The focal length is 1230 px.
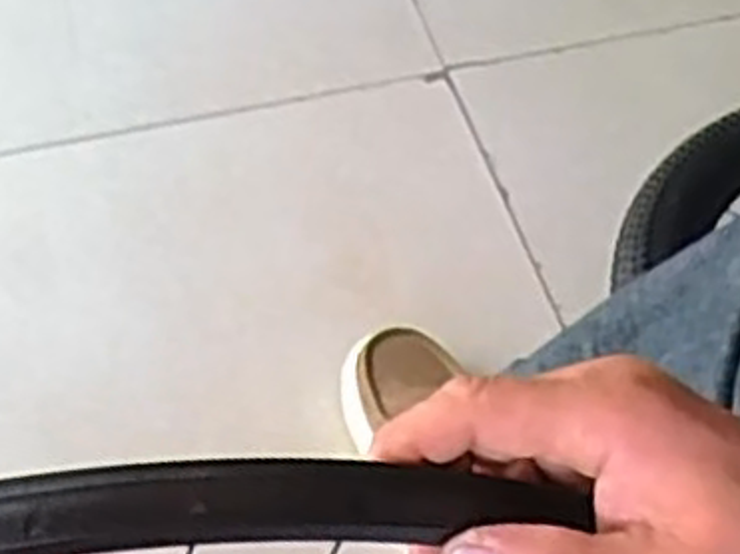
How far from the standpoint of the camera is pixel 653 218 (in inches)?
39.50

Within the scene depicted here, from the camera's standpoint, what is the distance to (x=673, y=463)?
369 millimetres

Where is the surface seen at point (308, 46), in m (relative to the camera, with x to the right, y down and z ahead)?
(-0.066, -0.233, 1.298)

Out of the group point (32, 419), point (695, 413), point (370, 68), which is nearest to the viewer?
point (695, 413)

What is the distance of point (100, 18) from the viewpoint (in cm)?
127.1

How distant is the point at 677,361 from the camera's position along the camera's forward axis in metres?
0.633

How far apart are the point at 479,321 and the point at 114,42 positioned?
47.5 centimetres

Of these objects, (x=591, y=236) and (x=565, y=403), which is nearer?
(x=565, y=403)

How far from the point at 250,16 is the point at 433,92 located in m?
0.211

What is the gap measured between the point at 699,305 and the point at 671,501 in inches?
10.40

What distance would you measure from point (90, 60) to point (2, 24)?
0.114m

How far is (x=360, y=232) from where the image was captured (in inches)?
45.15

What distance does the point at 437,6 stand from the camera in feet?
4.397

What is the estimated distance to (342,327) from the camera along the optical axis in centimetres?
107.7

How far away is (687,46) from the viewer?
1.308m

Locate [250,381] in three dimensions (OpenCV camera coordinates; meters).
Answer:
(-0.101, 0.088, 1.033)

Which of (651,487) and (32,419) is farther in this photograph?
(32,419)

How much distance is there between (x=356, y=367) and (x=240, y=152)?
0.995ft

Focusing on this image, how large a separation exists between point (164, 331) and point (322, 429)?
0.162 meters

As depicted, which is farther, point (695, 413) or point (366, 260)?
point (366, 260)

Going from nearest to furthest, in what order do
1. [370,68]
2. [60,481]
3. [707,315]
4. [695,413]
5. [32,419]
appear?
[60,481] → [695,413] → [707,315] → [32,419] → [370,68]

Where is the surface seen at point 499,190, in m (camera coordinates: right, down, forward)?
(0.118, -0.078, 1.189)

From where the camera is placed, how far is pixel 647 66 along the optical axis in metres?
1.293
